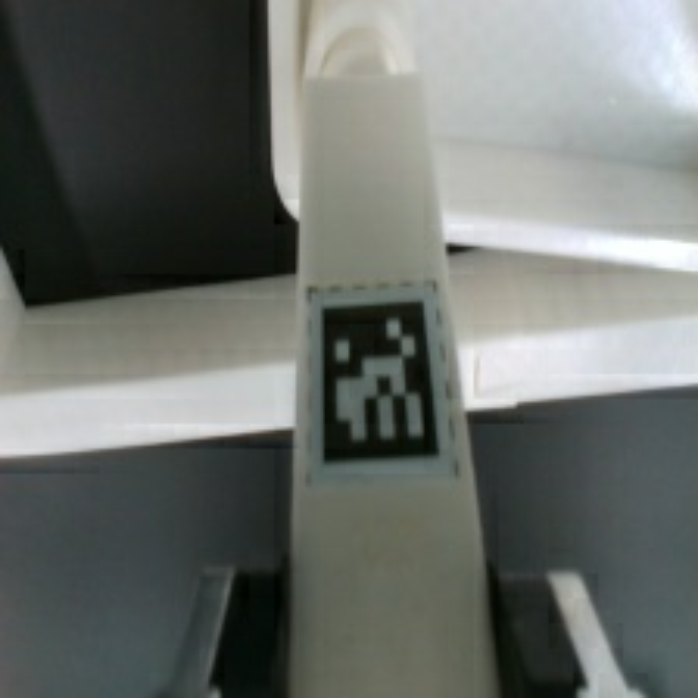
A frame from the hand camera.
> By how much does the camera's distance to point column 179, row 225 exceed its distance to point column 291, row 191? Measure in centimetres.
2.8
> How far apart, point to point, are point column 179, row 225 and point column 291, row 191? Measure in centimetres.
5.5
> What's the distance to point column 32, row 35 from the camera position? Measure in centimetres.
16.6
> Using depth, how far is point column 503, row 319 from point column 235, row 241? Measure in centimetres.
10.5
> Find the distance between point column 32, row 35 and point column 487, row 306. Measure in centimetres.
16.5
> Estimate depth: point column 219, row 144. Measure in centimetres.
18.1
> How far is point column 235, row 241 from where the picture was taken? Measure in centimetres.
19.8
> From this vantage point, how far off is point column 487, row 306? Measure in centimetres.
18.0
